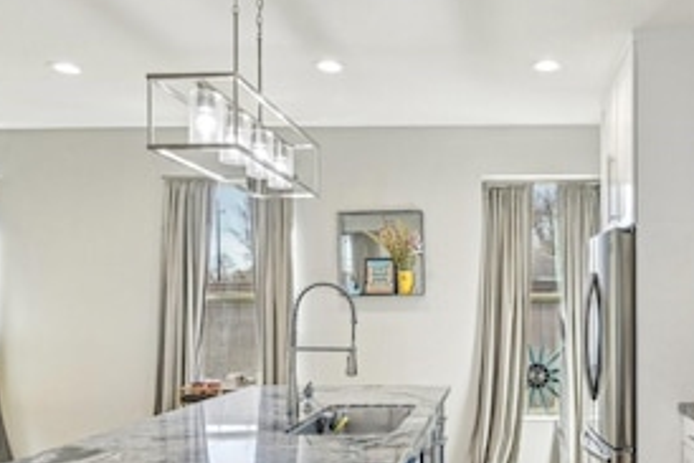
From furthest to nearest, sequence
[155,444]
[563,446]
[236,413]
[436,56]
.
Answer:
[563,446] > [436,56] > [236,413] > [155,444]

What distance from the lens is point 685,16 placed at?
134 inches

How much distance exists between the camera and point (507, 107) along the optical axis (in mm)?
5132

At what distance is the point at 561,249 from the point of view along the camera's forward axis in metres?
5.45

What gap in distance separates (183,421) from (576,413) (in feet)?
9.96

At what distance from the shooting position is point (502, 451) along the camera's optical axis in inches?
209

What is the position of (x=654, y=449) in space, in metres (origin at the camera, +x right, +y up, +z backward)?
(1.37, -0.97, -3.43)

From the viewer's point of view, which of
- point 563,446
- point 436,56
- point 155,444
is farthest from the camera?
point 563,446

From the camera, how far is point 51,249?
6193mm

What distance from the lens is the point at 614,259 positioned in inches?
140

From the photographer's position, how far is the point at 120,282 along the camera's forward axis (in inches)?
240

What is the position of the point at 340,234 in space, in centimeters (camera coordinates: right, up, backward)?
(-2, -3, -578)

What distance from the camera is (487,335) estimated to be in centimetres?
544

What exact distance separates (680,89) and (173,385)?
12.7 feet

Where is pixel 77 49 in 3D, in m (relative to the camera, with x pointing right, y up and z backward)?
(-1.26, 0.87, -4.34)

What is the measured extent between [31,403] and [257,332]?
1679 mm

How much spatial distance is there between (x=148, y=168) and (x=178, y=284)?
866 millimetres

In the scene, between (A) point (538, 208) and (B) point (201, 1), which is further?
(A) point (538, 208)

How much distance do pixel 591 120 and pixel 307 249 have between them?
213 cm

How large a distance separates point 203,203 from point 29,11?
2258mm

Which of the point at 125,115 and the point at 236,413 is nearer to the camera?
the point at 236,413

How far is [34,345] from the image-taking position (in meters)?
6.17

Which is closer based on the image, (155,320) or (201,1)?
(201,1)
